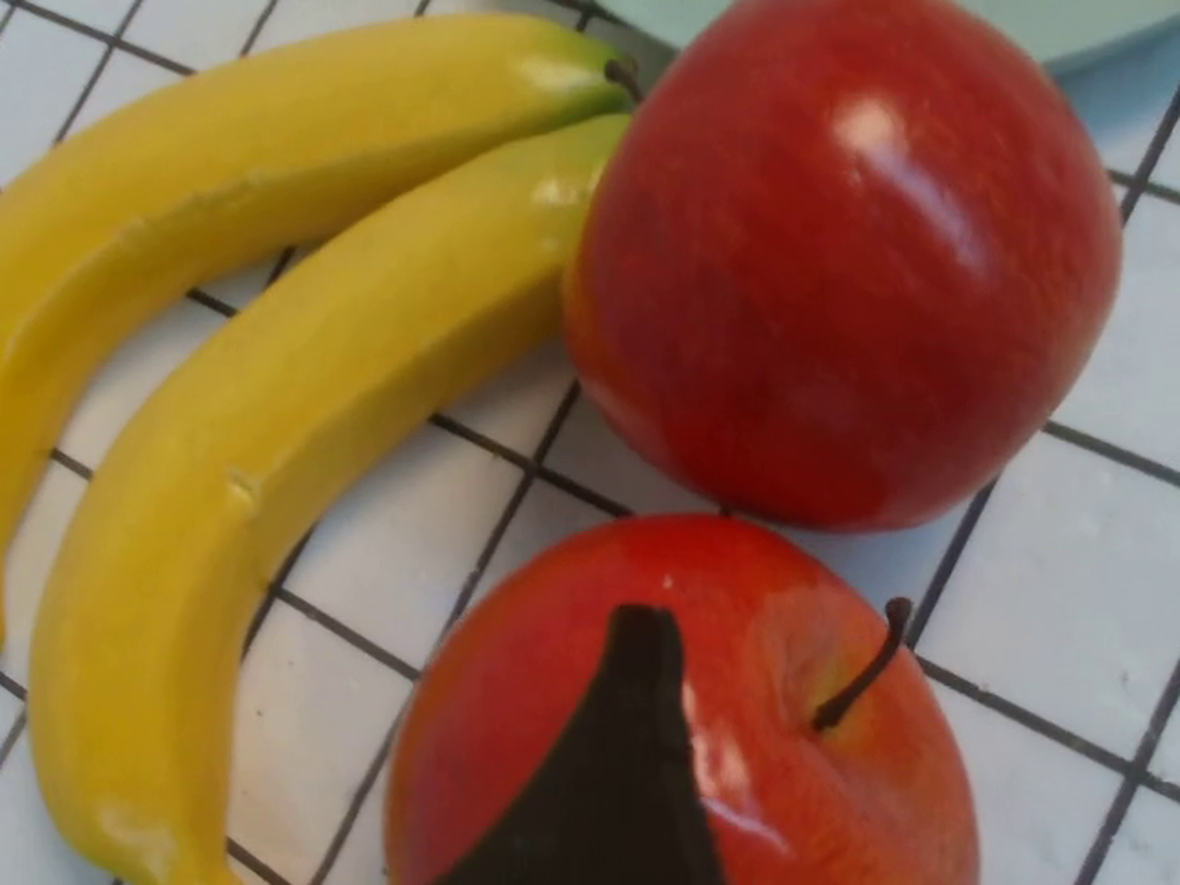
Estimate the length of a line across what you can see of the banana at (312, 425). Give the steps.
Physical span ≈ 14.7 cm
Edge pixels: (70, 841), (465, 164)
Apparent span = √((465 − 70)² + (841 − 164)²) = 784 px
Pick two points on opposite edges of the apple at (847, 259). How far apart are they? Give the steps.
Physical span ≈ 7.1 cm
Edge pixels: (623, 140), (1076, 381)
Apparent span = √((1076 − 623)² + (381 − 140)²) = 513 px
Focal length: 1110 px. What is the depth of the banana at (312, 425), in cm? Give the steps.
Distance = focal length × physical span / apparent span = 1110 × 14.7 / 784 = 20.8 cm
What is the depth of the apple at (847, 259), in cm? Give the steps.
Distance = focal length × physical span / apparent span = 1110 × 7.1 / 513 = 15.4 cm
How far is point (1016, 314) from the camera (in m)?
0.143
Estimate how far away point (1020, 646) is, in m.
0.188
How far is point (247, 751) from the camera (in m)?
0.231
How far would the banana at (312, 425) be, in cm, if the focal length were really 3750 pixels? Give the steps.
Distance = focal length × physical span / apparent span = 3750 × 14.7 / 784 = 70.3 cm
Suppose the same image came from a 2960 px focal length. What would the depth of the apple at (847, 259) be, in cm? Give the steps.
Distance = focal length × physical span / apparent span = 2960 × 7.1 / 513 = 41.0 cm
